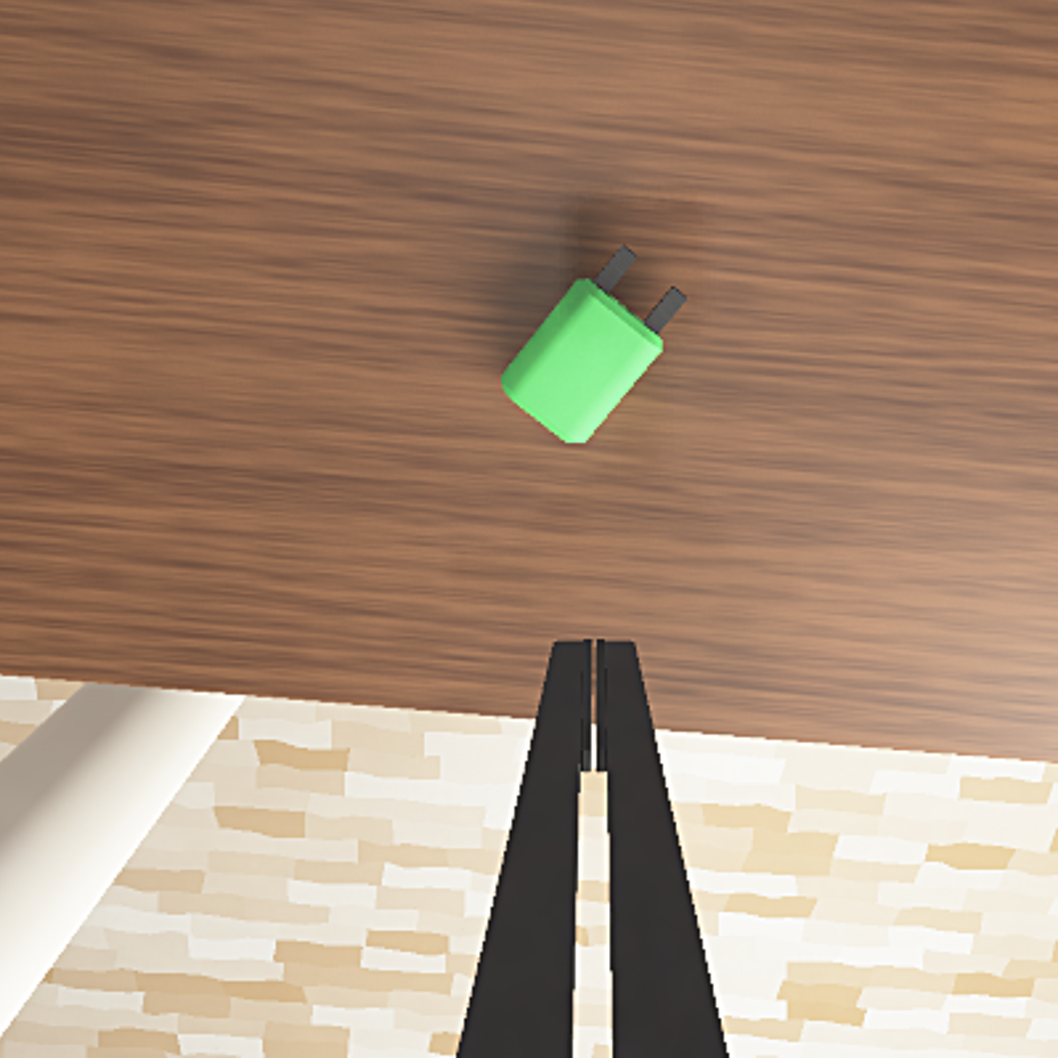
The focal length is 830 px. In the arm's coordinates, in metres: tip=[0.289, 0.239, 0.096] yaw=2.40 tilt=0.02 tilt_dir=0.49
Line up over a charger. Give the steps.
Charger: at (587, 353)
Spot straight below the gripper: (596, 459)
Offset right in the image ~ -0.003 m
Offset up in the image ~ 0.043 m
Image right, in the arm's axes = (cos(yaw), sin(yaw)) = (cos(2.40), sin(2.40)) = (-0.737, 0.675)
Image up, in the arm's axes = (-sin(yaw), cos(yaw)) = (-0.675, -0.737)
Move = offset right * image right + offset up * image up = -0.003 * (-0.737, 0.675) + 0.043 * (-0.675, -0.737) = (-0.027, -0.034) m
Goal = tip + move = (0.289, 0.239) + (-0.027, -0.034) = (0.262, 0.205) m
Distance to move = sqrt((-0.027)**2 + (-0.034)**2) = 0.043 m
Lined up before moving (within 0.02 m)? 0.043 >= 0.02, so no
